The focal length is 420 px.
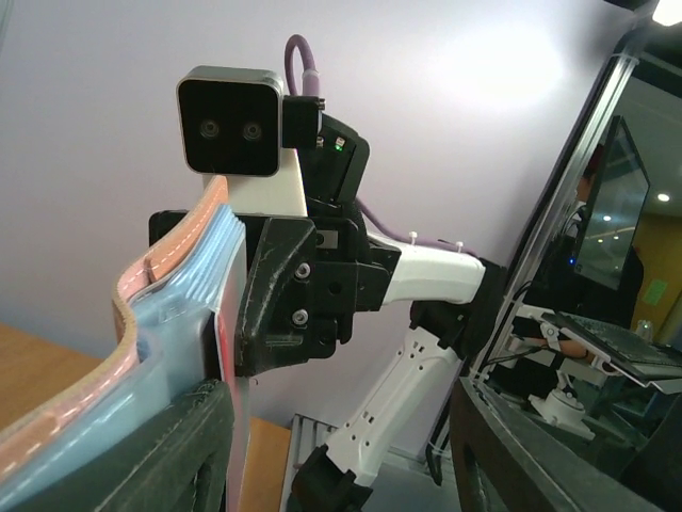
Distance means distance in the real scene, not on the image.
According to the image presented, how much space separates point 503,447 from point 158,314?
0.216 feet

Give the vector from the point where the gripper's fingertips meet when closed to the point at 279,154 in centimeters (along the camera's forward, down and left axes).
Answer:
(8.9, -7.7, 2.6)

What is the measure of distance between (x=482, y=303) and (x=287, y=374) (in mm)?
465

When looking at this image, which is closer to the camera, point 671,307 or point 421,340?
point 421,340

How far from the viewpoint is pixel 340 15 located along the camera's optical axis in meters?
0.70

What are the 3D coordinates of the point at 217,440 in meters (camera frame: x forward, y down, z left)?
(0.088, 0.040, 0.025)

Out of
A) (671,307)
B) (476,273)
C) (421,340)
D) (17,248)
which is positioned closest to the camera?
(476,273)

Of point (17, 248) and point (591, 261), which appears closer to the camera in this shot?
point (591, 261)

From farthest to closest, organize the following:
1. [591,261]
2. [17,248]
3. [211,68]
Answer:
[17,248] > [591,261] > [211,68]

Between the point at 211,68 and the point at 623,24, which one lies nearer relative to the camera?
the point at 211,68

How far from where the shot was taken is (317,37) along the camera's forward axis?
0.70 meters

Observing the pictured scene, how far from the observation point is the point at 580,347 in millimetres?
760

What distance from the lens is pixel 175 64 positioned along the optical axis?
712 mm

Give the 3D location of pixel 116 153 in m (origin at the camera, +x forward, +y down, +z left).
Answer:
(0.734, -0.177, 0.391)

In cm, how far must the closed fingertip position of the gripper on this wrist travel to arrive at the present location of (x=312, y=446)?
73.6

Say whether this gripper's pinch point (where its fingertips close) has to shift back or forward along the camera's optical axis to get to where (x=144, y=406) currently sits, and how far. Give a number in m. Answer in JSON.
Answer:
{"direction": "back", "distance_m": 0.022}

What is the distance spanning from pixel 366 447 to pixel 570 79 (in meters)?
0.69

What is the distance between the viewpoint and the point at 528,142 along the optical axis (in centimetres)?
73.4

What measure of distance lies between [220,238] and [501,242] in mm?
736

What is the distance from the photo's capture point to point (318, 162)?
0.26 metres

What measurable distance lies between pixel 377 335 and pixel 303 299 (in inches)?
25.38

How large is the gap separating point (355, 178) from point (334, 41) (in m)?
0.52

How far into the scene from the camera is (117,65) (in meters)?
0.71

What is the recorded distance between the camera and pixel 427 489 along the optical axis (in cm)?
76.3

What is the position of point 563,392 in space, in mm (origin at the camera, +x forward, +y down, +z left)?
(1294, 435, -706)

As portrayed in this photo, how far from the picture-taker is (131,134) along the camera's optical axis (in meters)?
0.73

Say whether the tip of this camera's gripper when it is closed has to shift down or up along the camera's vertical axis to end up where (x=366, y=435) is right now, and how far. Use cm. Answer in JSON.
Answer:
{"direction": "down", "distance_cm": 18.3}
